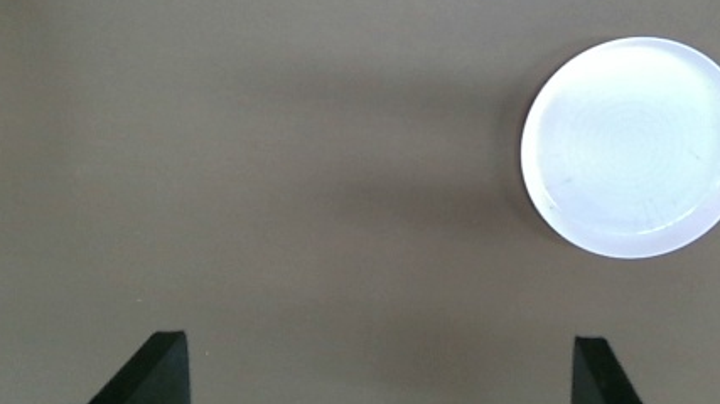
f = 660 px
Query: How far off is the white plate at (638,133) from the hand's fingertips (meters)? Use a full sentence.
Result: Measured from the fingertips, the white plate at (638,133) is 0.419 m away.
